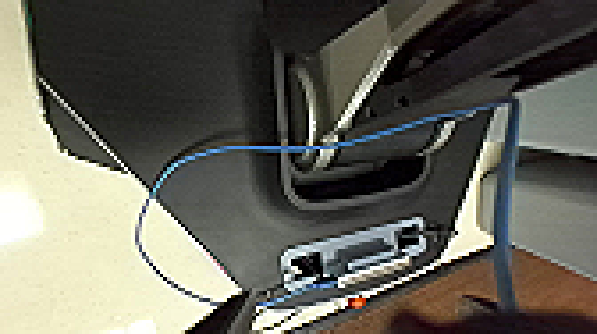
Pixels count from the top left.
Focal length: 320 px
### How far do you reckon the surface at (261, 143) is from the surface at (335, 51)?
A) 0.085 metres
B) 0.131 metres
B)

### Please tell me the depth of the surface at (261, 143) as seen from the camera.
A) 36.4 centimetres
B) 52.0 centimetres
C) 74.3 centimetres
A)

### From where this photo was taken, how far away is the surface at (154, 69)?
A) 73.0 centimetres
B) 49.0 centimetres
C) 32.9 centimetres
C)

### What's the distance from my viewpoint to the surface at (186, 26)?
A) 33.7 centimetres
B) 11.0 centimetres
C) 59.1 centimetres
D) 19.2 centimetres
A)

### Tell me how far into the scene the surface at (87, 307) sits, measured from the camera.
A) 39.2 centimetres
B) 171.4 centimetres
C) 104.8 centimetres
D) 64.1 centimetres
D)

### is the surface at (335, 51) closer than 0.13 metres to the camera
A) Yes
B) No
B)

